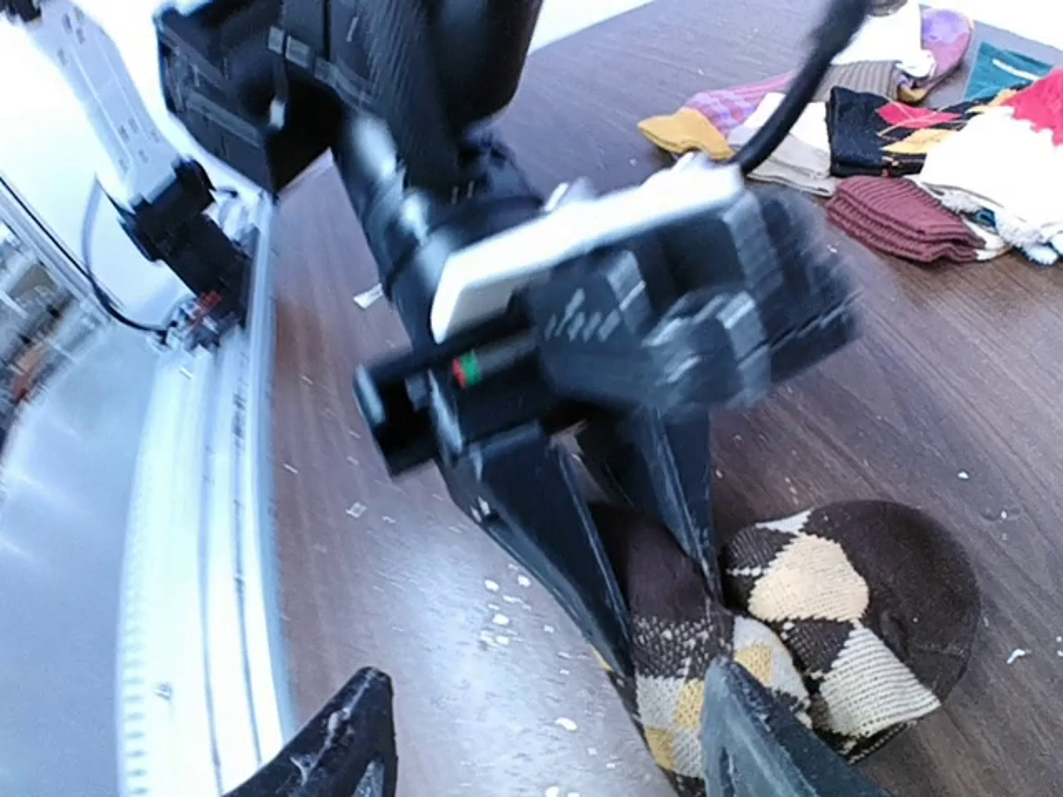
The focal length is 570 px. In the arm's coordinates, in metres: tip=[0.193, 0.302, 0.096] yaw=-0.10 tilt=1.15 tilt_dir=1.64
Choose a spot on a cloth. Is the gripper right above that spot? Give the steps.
Cloth: pixel (851, 610)
Going straight down, the gripper lands at: (632, 731)
Gap right in the picture ≈ 0.065 m
Gap up in the picture ≈ 0.021 m
Picture right, in the arm's axes = (cos(yaw), sin(yaw)) = (cos(-0.10), sin(-0.10)) = (0.995, -0.100)
Picture up, in the arm's axes = (-sin(yaw), cos(yaw)) = (0.100, 0.995)
Move = gap right × picture right + gap up × picture up = 0.065 × (0.995, -0.100) + 0.021 × (0.100, 0.995) = (0.067, 0.014) m
Goal = tip + move = (0.193, 0.302) + (0.067, 0.014) = (0.260, 0.316) m
Length of the move = √(0.067² + 0.014²) = 0.068 m
Lined up (within 0.02 m)? 0.068 ≥ 0.02, so no
